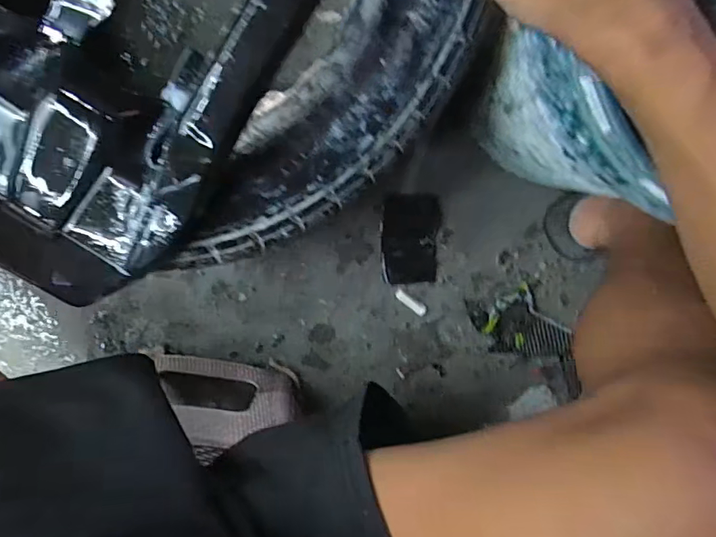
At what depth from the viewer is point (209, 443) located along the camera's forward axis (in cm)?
46.1

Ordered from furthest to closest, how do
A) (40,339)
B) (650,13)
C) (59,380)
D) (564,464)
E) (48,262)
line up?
(40,339) > (59,380) > (48,262) > (564,464) > (650,13)

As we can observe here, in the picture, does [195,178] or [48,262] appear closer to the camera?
[195,178]

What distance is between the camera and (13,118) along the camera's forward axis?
0.319m

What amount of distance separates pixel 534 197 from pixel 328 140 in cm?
34.6

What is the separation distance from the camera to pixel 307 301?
62.9 centimetres

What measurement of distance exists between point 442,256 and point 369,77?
0.316 metres

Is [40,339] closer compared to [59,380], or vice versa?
[59,380]

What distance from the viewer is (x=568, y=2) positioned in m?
0.232

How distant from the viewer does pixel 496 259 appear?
64.0cm

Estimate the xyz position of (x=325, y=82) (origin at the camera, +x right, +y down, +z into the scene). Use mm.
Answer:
(-26, -148, 376)

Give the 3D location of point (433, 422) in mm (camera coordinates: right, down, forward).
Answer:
(104, 213, 668)

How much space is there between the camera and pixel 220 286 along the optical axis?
2.006 ft

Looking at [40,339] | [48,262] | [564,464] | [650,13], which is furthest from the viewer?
[40,339]

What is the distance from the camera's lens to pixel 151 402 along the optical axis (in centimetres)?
43.9

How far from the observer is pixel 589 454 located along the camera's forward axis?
29.7 centimetres

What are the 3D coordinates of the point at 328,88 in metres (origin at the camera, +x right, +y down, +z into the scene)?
(-0.024, -0.143, 0.374)

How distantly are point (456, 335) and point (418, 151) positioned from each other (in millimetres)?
248

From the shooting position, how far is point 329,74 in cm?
37.6

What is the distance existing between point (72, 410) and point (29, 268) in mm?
143

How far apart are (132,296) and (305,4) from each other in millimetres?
453

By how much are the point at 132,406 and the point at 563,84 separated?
0.442 meters

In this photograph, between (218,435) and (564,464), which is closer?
(564,464)
